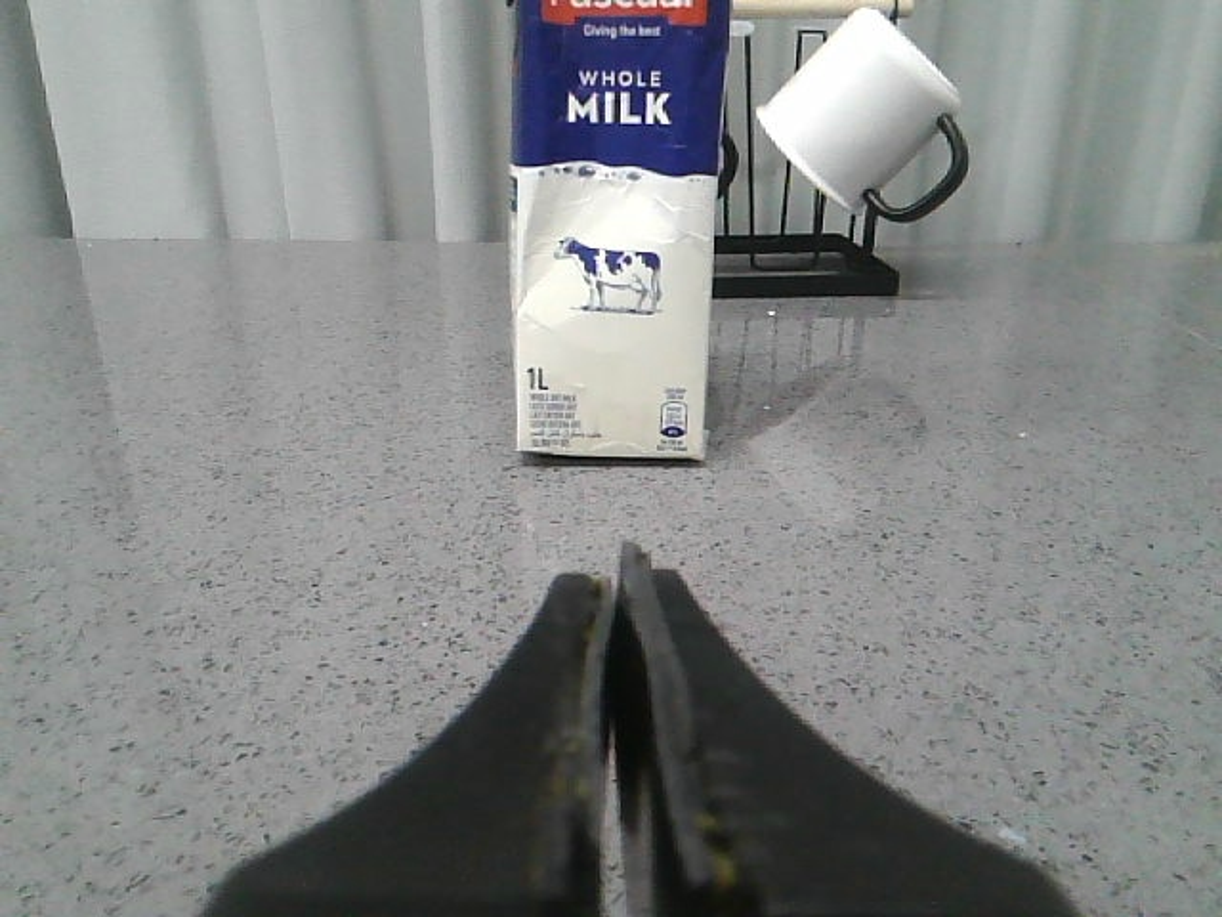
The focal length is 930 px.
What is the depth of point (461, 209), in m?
0.746
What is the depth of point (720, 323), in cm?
54.9
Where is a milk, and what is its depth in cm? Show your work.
Pixel: (615, 230)
Opposite edges: (510, 229), (713, 231)
Apparent size = sqrt((713 - 510)^2 + (231 - 229)^2) = 203 px
Physical size ≈ 7.2 cm
Distance from the camera = focal length * physical size / apparent size = 930 * 7.2 / 203 = 33.0 cm
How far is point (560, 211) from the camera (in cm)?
33.1
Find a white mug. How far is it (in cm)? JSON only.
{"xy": [860, 113], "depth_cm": 52.8}
